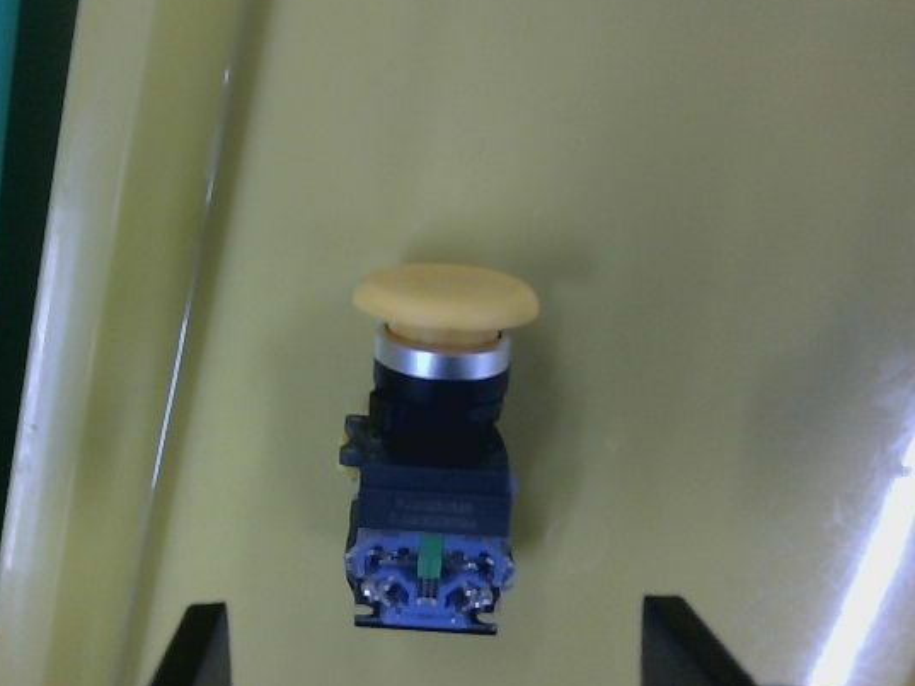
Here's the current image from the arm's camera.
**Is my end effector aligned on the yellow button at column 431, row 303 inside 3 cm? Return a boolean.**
False

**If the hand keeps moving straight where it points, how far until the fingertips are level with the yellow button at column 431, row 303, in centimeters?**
~0.6 cm

